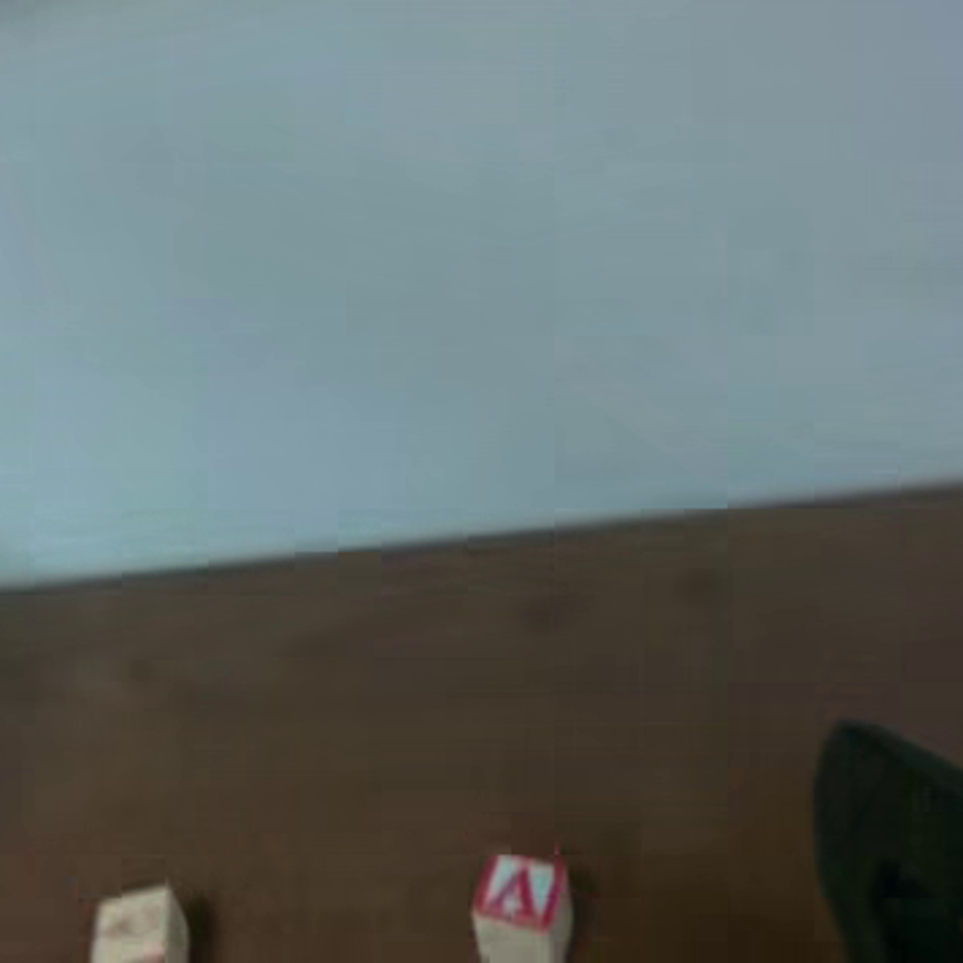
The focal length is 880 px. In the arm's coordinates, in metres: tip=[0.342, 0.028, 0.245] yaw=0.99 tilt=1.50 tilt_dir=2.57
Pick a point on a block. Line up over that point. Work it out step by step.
Block: pixel (523, 907)
Where the gripper would land: below the image
Error right in the image ≈ 0.006 m
Error up in the image ≈ 0.131 m
Image right, in the arm's axes = (cos(yaw), sin(yaw)) = (cos(0.99), sin(0.99)) = (0.549, 0.836)
Image up, in the arm's axes = (-sin(yaw), cos(yaw)) = (-0.836, 0.549)
Move = error right × image right + error up × image up = 0.006 × (0.549, 0.836) + 0.131 × (-0.836, 0.549) = (-0.106, 0.077) m
Target = tip + move = (0.342, 0.028) + (-0.106, 0.077) = (0.236, 0.105) m
Distance to move = √((-0.106)² + 0.077²) = 0.131 m
Lined up to begin with (within 0.02 m)? 0.131 ≥ 0.02, so no
